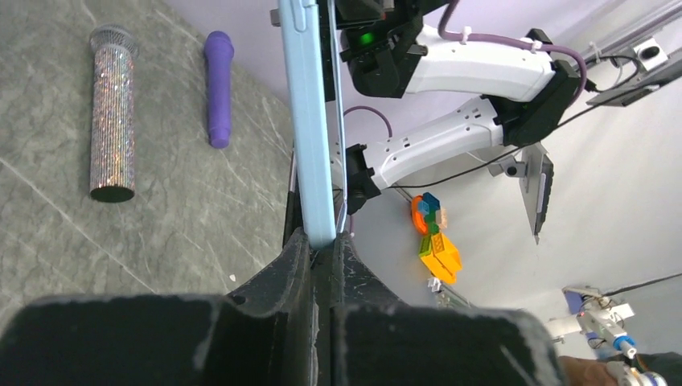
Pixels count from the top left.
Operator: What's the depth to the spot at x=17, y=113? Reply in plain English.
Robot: About 32.8cm from the camera.
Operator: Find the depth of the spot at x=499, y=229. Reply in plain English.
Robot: About 151.5cm from the camera.
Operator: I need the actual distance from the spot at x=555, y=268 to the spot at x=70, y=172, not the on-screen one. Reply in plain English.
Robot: Roughly 213.1cm in a straight line.
